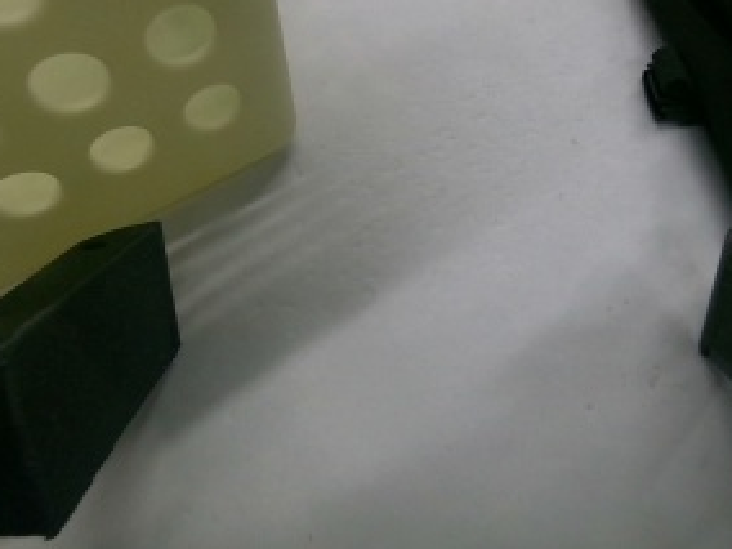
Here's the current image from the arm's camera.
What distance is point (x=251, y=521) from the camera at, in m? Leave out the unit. 0.087
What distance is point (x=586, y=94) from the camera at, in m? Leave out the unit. 0.116
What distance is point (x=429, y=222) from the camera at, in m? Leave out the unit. 0.106
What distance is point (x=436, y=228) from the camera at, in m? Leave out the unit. 0.105
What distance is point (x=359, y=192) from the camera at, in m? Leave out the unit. 0.109
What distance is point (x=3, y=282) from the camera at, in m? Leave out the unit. 0.091
